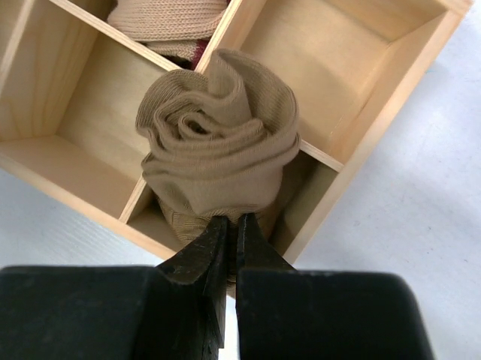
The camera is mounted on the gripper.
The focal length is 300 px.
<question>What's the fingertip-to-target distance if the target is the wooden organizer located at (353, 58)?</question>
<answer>10.8 cm.</answer>
